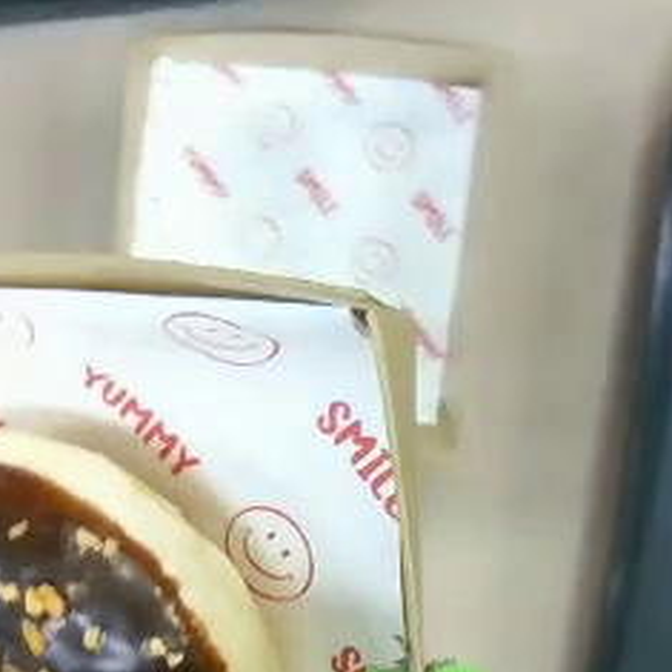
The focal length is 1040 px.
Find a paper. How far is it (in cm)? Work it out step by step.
Pixel: (315, 175)
Edge pixels: (136, 213), (459, 255)
Size in the image = √((459 - 136)² + (255 - 213)²) = 326 px
Physical size ≈ 12.6 cm
Depth = focal length · physical size / size in the image = 1040 · 12.6 / 326 = 40.2 cm
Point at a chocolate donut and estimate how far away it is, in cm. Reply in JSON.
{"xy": [67, 661], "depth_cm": 15.1}
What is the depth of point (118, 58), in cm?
36.9
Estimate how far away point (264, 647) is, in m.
0.152
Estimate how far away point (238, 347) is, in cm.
13.5
